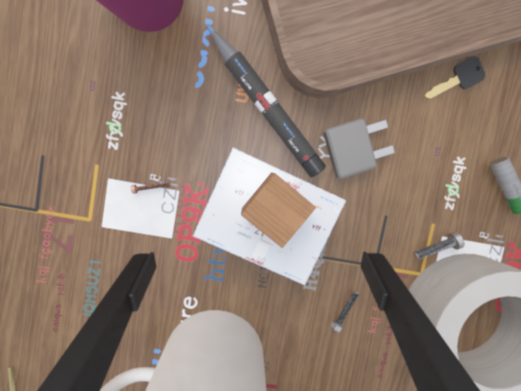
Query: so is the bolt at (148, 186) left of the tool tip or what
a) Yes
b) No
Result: a)
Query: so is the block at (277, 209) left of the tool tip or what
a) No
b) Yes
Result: a)
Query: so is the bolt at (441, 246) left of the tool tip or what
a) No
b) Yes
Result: a)
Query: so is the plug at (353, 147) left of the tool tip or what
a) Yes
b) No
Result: b)
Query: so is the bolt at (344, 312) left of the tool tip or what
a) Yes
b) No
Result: b)
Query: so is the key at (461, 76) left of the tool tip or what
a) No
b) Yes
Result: a)
